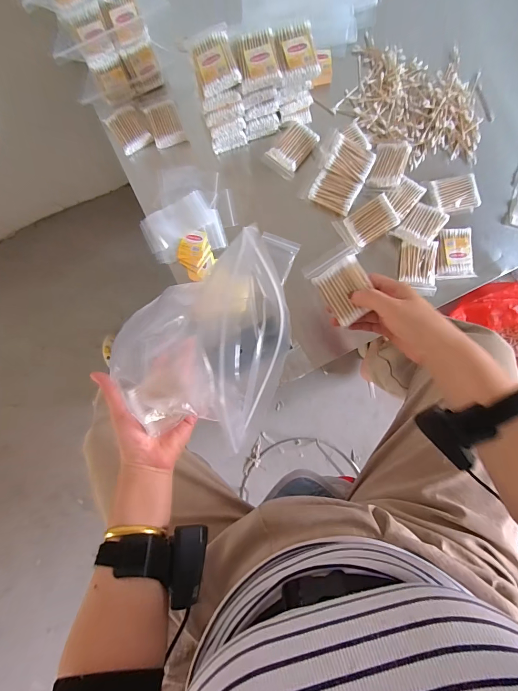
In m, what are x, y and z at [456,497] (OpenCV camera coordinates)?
(0.239, 0.184, 0.414)

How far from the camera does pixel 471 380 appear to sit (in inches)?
12.75

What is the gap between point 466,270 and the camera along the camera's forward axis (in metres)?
0.54

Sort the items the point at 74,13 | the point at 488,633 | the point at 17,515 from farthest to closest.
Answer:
the point at 17,515
the point at 74,13
the point at 488,633

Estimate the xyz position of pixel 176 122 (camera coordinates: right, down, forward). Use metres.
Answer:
(-0.140, -0.378, 0.579)

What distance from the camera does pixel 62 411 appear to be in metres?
1.02

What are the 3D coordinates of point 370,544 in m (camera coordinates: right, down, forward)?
(0.113, 0.203, 0.347)

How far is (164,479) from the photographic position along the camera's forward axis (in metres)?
0.38

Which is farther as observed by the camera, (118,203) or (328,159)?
(118,203)

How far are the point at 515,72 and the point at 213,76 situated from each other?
0.50 metres

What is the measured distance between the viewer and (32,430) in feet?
3.26

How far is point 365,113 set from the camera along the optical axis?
0.58 meters

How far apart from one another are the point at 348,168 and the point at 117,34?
0.40 metres

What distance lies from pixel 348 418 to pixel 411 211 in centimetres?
57.9

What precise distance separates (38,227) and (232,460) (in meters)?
0.89

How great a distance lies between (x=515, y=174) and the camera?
558 mm

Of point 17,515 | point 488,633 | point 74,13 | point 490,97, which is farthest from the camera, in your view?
point 17,515

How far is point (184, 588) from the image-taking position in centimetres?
32.9

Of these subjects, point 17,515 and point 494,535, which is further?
point 17,515

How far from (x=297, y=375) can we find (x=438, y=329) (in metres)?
0.24

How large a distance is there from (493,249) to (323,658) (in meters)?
0.61

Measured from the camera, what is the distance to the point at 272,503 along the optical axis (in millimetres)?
439

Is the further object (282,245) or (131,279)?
(131,279)
